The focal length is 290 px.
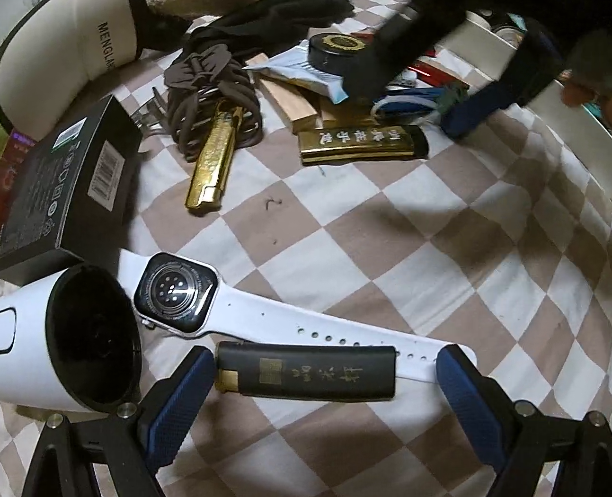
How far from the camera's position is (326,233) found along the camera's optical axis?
0.490 feet

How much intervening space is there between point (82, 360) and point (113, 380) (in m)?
0.019

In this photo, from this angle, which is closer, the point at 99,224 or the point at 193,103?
the point at 99,224

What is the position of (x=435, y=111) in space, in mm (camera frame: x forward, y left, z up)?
(174, -89, 98)

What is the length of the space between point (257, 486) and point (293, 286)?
100 mm

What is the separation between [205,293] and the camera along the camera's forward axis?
0.134 metres

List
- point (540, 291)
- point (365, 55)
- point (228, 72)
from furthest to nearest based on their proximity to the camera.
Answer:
point (228, 72)
point (540, 291)
point (365, 55)

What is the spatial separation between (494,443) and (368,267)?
9.9 cm

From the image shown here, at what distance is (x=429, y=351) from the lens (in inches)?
4.82

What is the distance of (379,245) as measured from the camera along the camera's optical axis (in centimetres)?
14.5

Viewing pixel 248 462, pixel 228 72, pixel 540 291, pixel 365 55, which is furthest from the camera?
pixel 228 72

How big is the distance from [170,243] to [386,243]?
0.117 meters

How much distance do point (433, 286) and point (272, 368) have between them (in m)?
0.087

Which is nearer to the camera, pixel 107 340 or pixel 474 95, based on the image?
pixel 107 340

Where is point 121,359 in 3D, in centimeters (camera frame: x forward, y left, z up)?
(11.4, 9.1, -5.2)

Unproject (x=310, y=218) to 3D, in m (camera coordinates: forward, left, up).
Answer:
(0.153, -0.002, 0.016)

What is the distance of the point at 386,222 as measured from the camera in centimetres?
15.0

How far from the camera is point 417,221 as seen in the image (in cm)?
15.0

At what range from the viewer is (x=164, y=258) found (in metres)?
0.140

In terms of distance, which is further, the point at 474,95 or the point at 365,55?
the point at 474,95

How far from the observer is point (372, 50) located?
3.10 inches

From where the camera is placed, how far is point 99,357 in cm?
10.2
